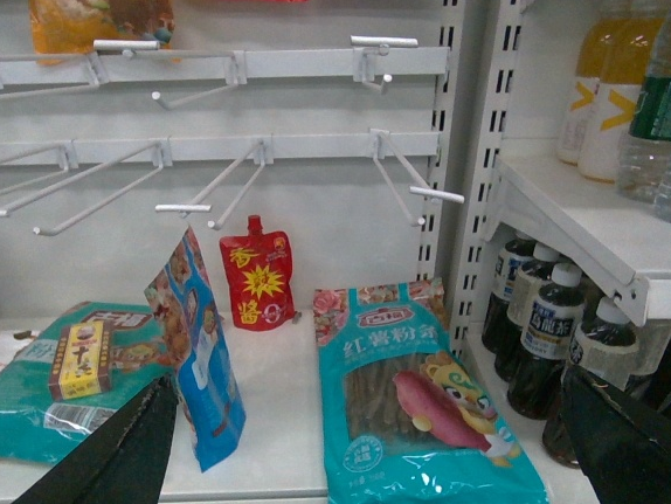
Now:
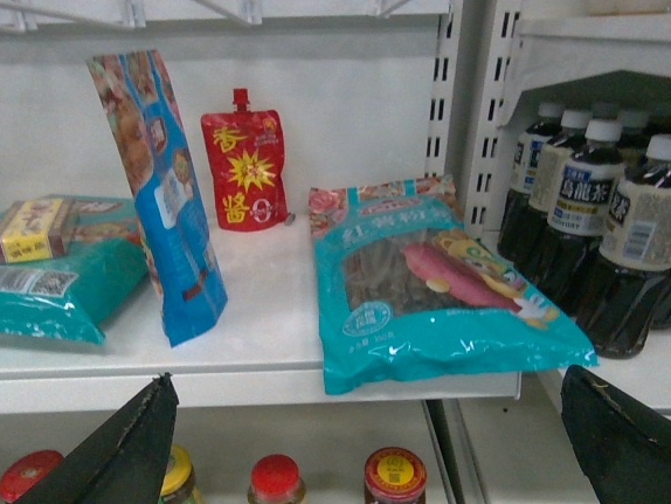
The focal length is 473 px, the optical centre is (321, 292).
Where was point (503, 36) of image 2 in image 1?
[485, 167]
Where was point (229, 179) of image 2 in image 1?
[244, 289]
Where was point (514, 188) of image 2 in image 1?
[496, 294]
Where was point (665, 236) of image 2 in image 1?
[612, 381]
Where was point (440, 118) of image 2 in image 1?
[430, 230]
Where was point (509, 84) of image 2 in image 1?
[490, 205]
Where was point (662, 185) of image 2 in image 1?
[608, 342]
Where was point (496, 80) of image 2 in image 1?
[479, 200]
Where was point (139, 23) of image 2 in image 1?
[166, 163]
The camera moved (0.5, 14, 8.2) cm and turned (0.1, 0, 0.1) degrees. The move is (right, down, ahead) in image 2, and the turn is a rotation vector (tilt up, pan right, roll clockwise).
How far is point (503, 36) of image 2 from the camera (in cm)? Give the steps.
Match in image 1: (485, 167)
Lens distortion: small
With the camera's turn undone = (485, 167) rotated by (-0.1, 0, -0.1) degrees = (485, 168)
Parallax in y = 168 - 36 = 132 px
Pixels from centre = 168 - 292 = -124 px
Depth = (focal length * move down - pixels from centre * move ahead) / parallax = (473 * 14 - (-124) * 8.2) / 132 = (6622 - (-1016.8)) / 132 = 7638.8 / 132 = 57.9 cm
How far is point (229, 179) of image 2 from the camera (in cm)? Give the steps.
Match in image 1: (244, 289)
Lens distortion: small
With the camera's turn undone = (244, 289) rotated by (-0.1, 0, -0.1) degrees = (244, 290)
Parallax in y = 290 - 179 = 111 px
Pixels from centre = 290 - 292 = -2 px
Depth = (focal length * move down - pixels from centre * move ahead) / parallax = (473 * 14 - (-2) * 8.2) / 111 = (6622 - (-16.4)) / 111 = 6638.4 / 111 = 59.8 cm
